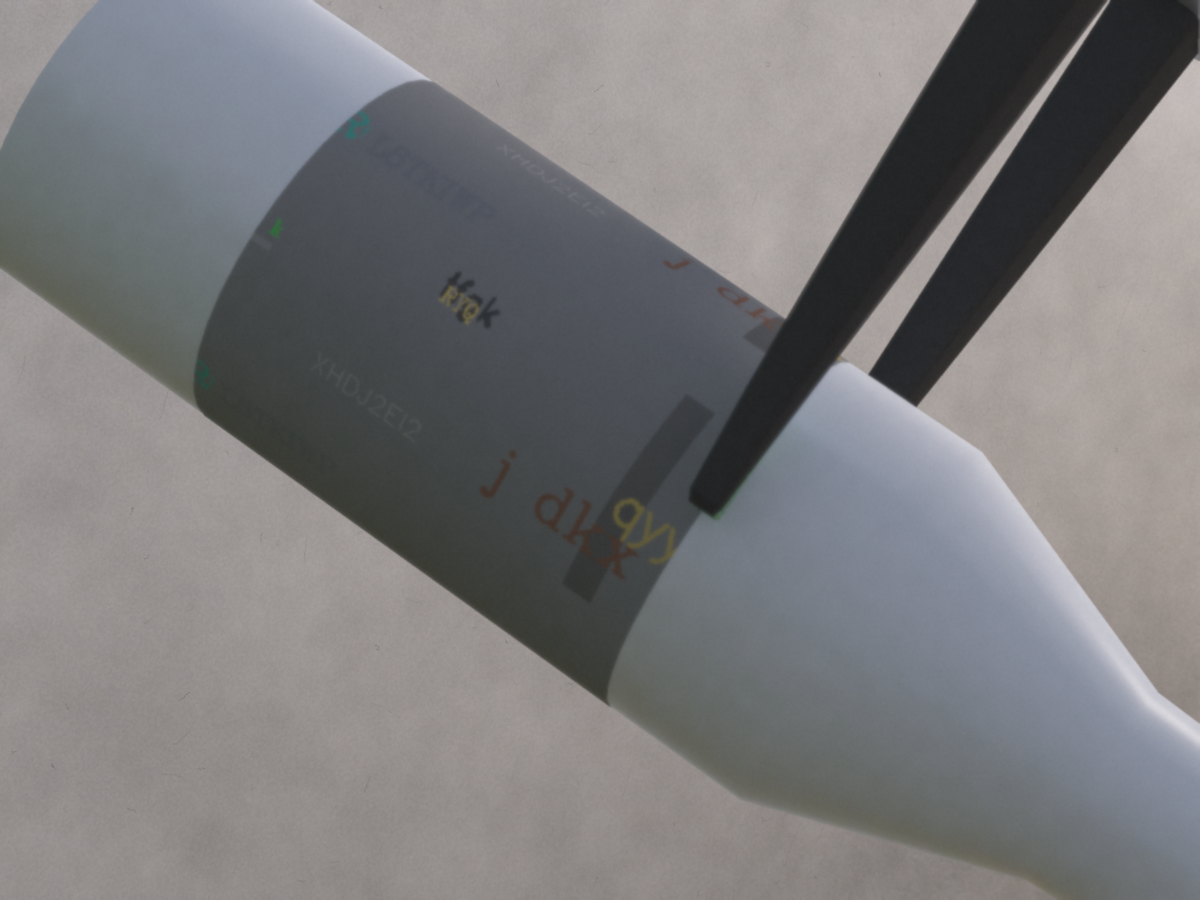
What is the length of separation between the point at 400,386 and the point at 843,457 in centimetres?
6.2

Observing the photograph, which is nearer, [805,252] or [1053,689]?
[1053,689]

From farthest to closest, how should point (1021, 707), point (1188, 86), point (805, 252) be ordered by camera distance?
point (1188, 86), point (805, 252), point (1021, 707)

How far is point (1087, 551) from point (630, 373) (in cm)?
52.5

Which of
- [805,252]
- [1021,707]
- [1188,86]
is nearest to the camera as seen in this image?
[1021,707]

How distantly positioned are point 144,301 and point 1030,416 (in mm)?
495

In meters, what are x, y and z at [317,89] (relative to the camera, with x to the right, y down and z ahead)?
(-0.040, -0.051, 0.463)

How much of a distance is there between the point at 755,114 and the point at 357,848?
21.3 cm

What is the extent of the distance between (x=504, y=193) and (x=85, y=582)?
31.5 cm

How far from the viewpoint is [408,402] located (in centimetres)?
45.0

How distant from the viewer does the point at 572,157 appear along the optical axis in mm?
808

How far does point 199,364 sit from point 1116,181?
1.666ft

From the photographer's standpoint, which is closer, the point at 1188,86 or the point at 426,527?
the point at 426,527

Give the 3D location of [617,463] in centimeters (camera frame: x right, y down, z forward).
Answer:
(0.2, 0.2, 44.2)

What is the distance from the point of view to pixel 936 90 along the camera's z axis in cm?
41.8

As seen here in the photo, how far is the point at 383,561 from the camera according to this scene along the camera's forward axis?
797 millimetres

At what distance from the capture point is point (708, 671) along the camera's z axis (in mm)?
441

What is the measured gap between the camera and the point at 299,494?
778mm

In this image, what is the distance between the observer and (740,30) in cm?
83.3

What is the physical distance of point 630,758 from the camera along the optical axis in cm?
85.8

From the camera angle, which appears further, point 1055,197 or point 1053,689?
point 1055,197

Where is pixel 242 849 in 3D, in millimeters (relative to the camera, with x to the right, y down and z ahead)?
(-87, 97, 789)

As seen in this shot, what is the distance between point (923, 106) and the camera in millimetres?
419
